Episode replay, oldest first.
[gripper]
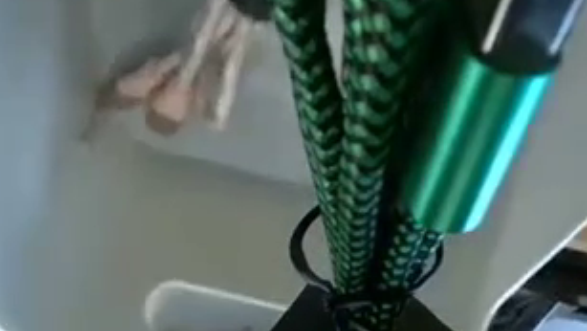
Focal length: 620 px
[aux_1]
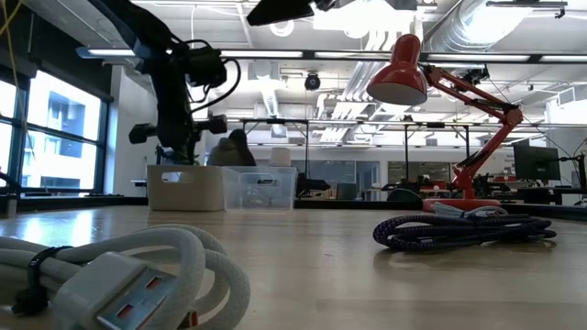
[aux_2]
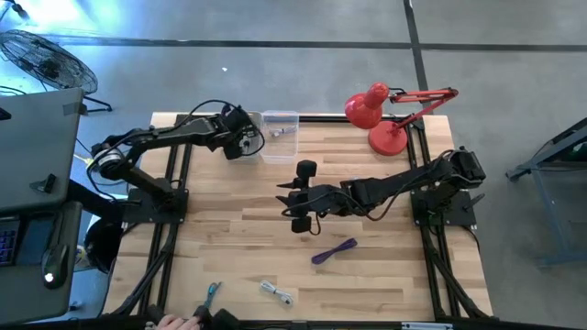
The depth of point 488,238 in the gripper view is 0.169 m.
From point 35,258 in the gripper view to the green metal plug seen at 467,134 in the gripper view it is 0.153 m.
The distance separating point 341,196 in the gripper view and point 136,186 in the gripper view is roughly 0.137 m.
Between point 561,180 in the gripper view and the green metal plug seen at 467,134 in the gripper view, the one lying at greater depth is point 561,180 in the gripper view.
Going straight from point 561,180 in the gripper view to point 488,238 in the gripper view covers 0.030 m.
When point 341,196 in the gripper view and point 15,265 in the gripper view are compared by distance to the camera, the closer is point 341,196 in the gripper view.
